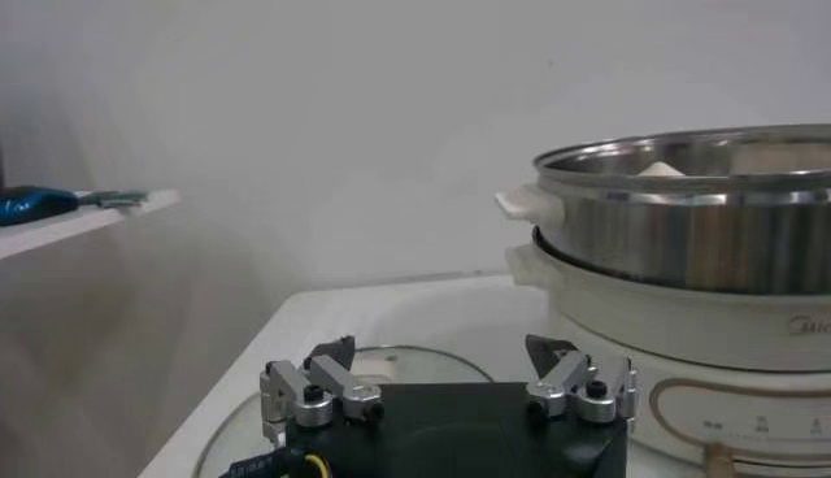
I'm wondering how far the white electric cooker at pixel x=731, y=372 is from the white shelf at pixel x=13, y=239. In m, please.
0.615

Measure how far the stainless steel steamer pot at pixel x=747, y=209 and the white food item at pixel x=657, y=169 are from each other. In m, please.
0.199

